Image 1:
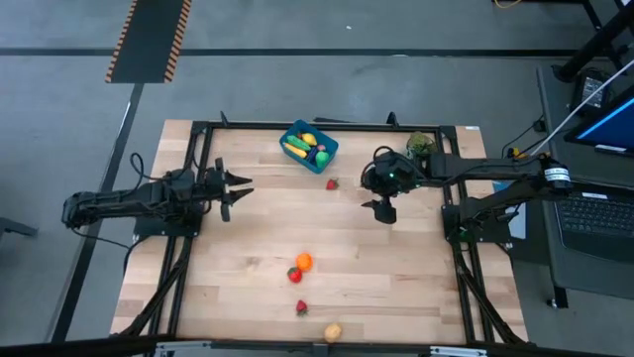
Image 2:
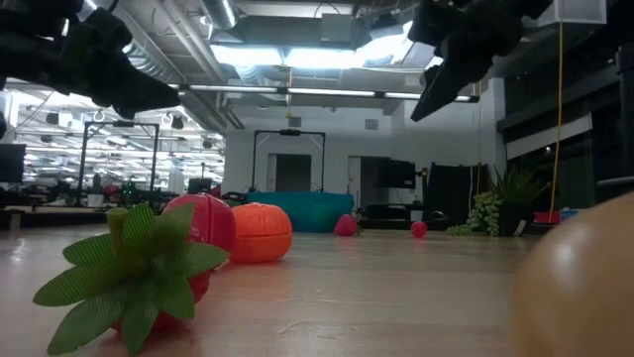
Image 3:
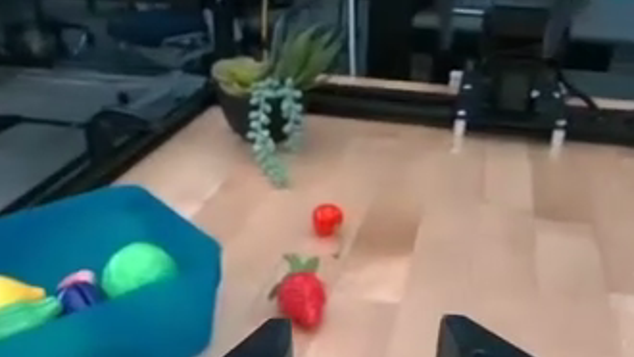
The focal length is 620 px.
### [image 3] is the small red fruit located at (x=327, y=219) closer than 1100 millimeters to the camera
yes

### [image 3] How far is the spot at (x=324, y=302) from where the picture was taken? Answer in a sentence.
Relative to the camera, the spot at (x=324, y=302) sits at a depth of 395 millimeters.

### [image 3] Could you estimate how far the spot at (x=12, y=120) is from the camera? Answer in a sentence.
The estimated depth of the spot at (x=12, y=120) from the camera is 3053 millimeters.

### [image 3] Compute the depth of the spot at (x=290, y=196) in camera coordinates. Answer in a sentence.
The photo places the spot at (x=290, y=196) at a depth of 560 millimeters.

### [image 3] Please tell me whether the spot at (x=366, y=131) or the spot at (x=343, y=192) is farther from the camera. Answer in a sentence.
Comparing the spot at (x=343, y=192) and the spot at (x=366, y=131), the more distant object is the spot at (x=366, y=131).

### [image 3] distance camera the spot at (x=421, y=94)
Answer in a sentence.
From the lens, the spot at (x=421, y=94) is about 776 millimeters away.

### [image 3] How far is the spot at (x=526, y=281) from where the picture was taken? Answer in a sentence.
The range from the camera to the spot at (x=526, y=281) is 443 millimeters.

